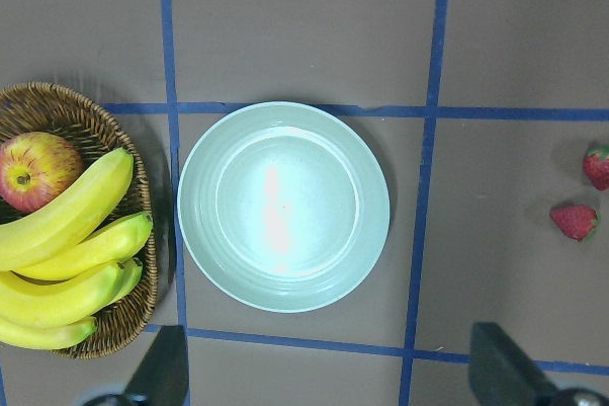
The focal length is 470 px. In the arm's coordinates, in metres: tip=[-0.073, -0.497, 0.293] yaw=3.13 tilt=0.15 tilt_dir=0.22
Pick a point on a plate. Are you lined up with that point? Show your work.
Plate: at (283, 208)
Where the gripper would land: (357, 188)
Gap right in the image: about -0.070 m
Gap up in the image: about -0.021 m
Image right, in the arm's axes = (cos(yaw), sin(yaw)) = (cos(3.13), sin(3.13)) = (-1.000, 0.012)
Image up, in the arm's axes = (-sin(yaw), cos(yaw)) = (-0.012, -1.000)
Move = gap right * image right + gap up * image up = -0.070 * (-1.000, 0.012) + (-0.021) * (-0.012, -1.000) = (0.070, 0.020) m
Goal = tip + move = (-0.073, -0.497) + (0.070, 0.020) = (-0.003, -0.477) m
Distance to move = sqrt(0.070^2 + 0.020^2) = 0.073 m
Lined up (within 0.02 m)? 0.073 >= 0.02, so no
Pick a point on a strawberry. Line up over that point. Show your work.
Strawberry: at (576, 221)
Where the gripper would land: (357, 188)
Gap right in the image: about 0.181 m
Gap up in the image: about -0.023 m
Image right, in the arm's axes = (cos(yaw), sin(yaw)) = (cos(3.13), sin(3.13)) = (-1.000, 0.012)
Image up, in the arm's axes = (-sin(yaw), cos(yaw)) = (-0.012, -1.000)
Move = gap right * image right + gap up * image up = 0.181 * (-1.000, 0.012) + (-0.023) * (-0.012, -1.000) = (-0.181, 0.025) m
Goal = tip + move = (-0.073, -0.497) + (-0.181, 0.025) = (-0.254, -0.472) m
Distance to move = sqrt((-0.181)^2 + 0.025^2) = 0.183 m
Lined up before moving (within 0.02 m)? 0.183 >= 0.02, so no
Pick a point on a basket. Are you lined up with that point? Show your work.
Basket: at (32, 106)
Where the gripper would land: (357, 188)
Gap right in the image: about -0.306 m
Gap up in the image: about 0.077 m
Image right, in the arm's axes = (cos(yaw), sin(yaw)) = (cos(3.13), sin(3.13)) = (-1.000, 0.012)
Image up, in the arm's axes = (-sin(yaw), cos(yaw)) = (-0.012, -1.000)
Move = gap right * image right + gap up * image up = -0.306 * (-1.000, 0.012) + 0.077 * (-0.012, -1.000) = (0.305, -0.081) m
Goal = tip + move = (-0.073, -0.497) + (0.305, -0.081) = (0.232, -0.578) m
Distance to move = sqrt(0.305^2 + (-0.081)^2) = 0.316 m
Lined up (within 0.02 m)? 0.316 >= 0.02, so no
